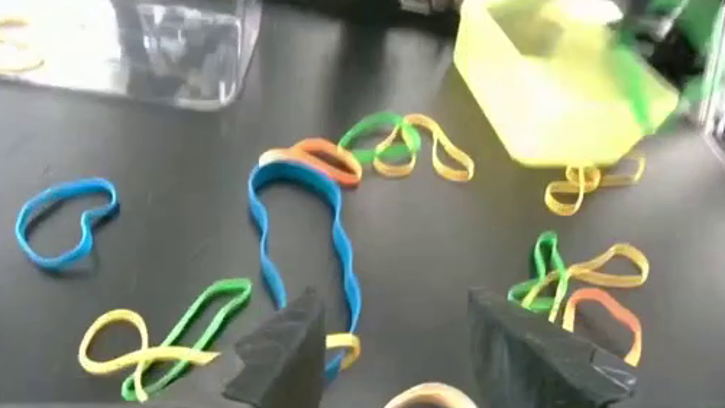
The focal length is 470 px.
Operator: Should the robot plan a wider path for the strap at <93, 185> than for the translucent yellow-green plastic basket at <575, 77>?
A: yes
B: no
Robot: B
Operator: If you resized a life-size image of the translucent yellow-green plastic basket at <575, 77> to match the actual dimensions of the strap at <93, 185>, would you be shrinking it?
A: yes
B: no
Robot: A
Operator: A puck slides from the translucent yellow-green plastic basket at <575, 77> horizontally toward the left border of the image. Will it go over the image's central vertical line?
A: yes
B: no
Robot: A
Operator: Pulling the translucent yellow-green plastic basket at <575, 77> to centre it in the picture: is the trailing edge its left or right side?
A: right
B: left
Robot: A
